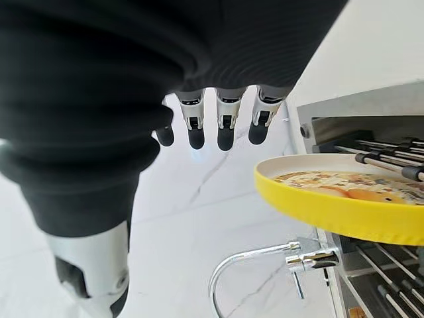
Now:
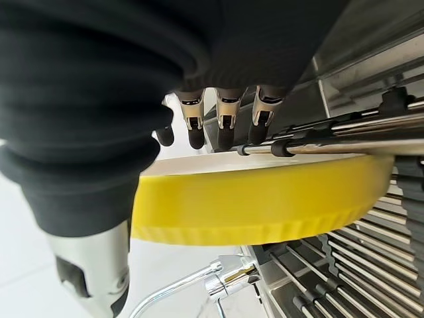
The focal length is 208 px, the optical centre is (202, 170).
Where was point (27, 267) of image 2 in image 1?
[144, 210]
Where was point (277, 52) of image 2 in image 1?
on the gripper
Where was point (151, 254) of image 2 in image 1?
[234, 221]
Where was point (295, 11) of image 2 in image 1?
on the gripper
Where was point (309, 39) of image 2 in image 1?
on the gripper
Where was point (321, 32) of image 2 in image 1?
on the gripper
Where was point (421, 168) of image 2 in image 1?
out of view
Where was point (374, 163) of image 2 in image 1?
out of view
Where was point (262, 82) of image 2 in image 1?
on the gripper
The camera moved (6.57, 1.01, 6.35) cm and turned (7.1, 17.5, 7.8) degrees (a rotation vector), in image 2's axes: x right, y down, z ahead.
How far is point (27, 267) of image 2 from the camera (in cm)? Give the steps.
In image 1: (144, 210)
Lens distortion: small
Corrected for the turn = (144, 210) rotated by (-7.1, -17.5, -7.8) degrees = (72, 260)
Shift in x = 72 - 27 = 45 px
Pixels from centre = 72 - 202 = -130 px
Depth = (focal length × move right - pixels from centre × move ahead) / shift = (208 × 6.57 - (-130) × 6.35) / 45 = (1366.56 - (-825.5)) / 45 = 2192.06 / 45 = 48.7 cm
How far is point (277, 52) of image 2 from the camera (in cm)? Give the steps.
In image 1: it moves with the camera, so can't triangulate
Depth by eye ≈ 7.2 cm
